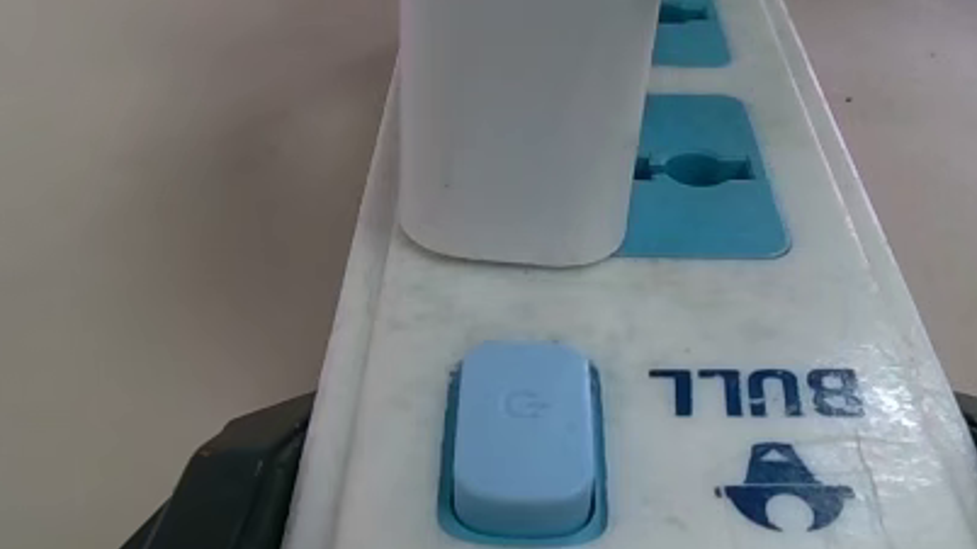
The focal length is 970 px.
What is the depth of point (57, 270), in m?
0.13
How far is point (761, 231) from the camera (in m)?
0.10
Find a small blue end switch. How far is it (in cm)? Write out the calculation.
Position in the image: (526, 414)
Edge pixels: (450, 442), (599, 442)
Size in the image = 599 - 450 = 149 px
Actual size ≈ 1.2 cm
Depth = focal length * actual size / size in the image = 970 * 1.2 / 149 = 7.8 cm
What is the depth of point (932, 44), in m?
0.19
